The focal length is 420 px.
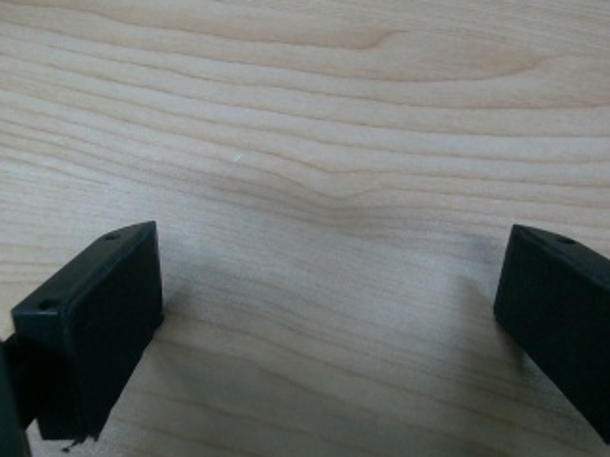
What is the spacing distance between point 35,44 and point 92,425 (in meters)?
0.14

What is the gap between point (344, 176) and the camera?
0.12 m

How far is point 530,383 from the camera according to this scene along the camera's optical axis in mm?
96

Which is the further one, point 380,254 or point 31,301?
point 380,254

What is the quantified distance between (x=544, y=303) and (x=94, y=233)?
10.7 centimetres

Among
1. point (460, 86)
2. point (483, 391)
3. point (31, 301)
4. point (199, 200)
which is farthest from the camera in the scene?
point (460, 86)

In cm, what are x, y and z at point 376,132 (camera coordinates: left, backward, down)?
(-2.2, -12.8, -3.0)

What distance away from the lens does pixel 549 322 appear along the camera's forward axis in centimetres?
7.7

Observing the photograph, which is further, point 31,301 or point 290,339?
point 290,339

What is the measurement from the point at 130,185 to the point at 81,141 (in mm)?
24

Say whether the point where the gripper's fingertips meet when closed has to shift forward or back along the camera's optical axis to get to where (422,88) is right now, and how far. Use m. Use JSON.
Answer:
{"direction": "forward", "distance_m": 0.024}

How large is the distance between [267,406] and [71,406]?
0.04 m

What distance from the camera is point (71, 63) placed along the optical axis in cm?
13.9

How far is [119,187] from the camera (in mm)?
116

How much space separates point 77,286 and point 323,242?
63 millimetres

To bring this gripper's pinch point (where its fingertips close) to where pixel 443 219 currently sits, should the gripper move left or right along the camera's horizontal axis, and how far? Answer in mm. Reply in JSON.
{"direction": "right", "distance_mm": 34}

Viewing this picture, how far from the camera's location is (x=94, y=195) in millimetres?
115

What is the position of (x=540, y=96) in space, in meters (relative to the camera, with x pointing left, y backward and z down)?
(-0.076, -0.137, -0.043)

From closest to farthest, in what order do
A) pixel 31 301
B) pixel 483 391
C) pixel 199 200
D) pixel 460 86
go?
pixel 31 301
pixel 483 391
pixel 199 200
pixel 460 86

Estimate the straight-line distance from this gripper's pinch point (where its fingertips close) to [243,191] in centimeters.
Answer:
2.8

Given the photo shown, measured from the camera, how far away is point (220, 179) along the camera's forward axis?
0.388 feet

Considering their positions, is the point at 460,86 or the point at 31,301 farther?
the point at 460,86

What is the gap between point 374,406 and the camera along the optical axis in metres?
0.09

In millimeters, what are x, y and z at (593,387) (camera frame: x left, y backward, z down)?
(-46, -68, 26)

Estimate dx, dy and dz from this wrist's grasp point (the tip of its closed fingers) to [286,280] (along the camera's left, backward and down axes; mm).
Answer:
(9, 8, 7)

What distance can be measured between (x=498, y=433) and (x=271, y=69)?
4.78 inches

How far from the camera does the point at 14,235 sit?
108 mm
